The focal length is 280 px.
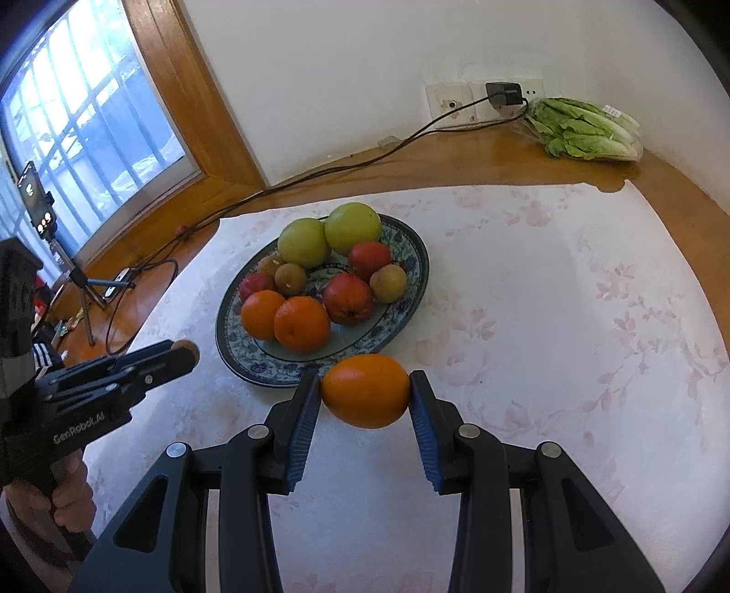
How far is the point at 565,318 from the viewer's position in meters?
0.145

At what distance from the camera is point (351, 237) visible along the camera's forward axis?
20.3cm

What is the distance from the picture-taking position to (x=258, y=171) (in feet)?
1.457

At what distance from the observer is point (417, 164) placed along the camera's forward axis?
35.7 cm

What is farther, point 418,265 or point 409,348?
point 418,265

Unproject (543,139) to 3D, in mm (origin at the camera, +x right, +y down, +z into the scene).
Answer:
(258, -248, 296)

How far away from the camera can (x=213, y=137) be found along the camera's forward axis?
367 mm

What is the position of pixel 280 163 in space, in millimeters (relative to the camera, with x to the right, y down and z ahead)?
(-156, -264, 446)

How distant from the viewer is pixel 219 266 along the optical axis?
311 mm

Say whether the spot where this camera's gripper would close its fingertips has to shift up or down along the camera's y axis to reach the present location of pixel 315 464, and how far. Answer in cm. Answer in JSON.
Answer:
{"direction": "down", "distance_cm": 4.9}

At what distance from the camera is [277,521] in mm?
117

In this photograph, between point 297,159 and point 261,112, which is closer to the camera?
point 261,112

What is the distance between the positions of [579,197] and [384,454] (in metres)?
0.289

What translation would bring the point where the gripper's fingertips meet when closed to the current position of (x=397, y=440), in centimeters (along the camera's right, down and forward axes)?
(1.5, 3.2, 0.6)

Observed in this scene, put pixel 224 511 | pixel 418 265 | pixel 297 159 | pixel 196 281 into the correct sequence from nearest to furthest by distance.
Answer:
pixel 224 511 < pixel 418 265 < pixel 196 281 < pixel 297 159

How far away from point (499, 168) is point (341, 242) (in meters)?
0.245

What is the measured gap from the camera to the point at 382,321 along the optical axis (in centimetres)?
17.9

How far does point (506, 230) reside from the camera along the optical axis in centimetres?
21.0

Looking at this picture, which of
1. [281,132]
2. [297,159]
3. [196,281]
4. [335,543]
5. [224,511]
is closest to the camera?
[224,511]

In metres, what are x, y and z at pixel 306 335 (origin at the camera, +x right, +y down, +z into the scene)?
(-0.036, 0.016, 0.163)

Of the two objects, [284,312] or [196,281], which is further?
[196,281]

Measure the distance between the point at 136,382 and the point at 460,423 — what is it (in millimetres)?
158

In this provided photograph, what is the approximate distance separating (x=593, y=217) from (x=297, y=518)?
32.2cm

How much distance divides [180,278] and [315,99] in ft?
1.176

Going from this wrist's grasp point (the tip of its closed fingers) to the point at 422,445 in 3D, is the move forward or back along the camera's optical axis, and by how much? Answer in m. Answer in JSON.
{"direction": "back", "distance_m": 0.042}

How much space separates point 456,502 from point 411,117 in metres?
0.535

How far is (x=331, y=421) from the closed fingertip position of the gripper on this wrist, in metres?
0.042
